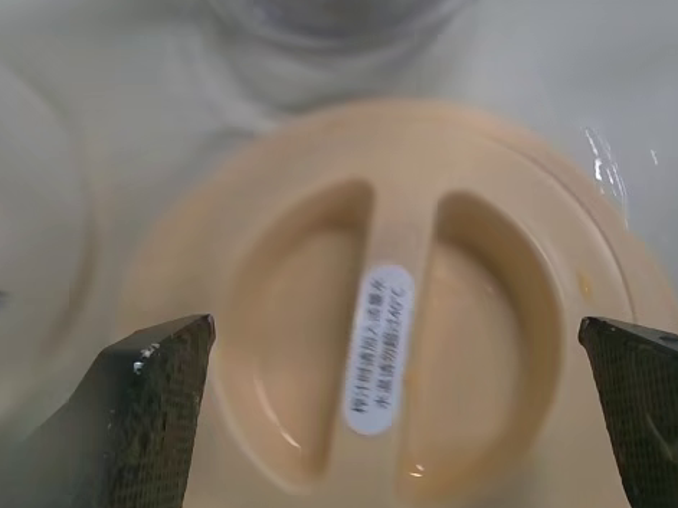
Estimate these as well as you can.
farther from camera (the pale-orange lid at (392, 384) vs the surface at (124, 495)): pale-orange lid at (392, 384)
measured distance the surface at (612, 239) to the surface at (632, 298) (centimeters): 1.5
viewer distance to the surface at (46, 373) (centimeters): 15.9
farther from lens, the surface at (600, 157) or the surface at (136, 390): surface at (600, 157)
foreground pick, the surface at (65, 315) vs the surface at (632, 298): surface at (632, 298)
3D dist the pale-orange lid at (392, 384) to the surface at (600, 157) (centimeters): 9.5
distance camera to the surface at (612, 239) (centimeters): 13.7
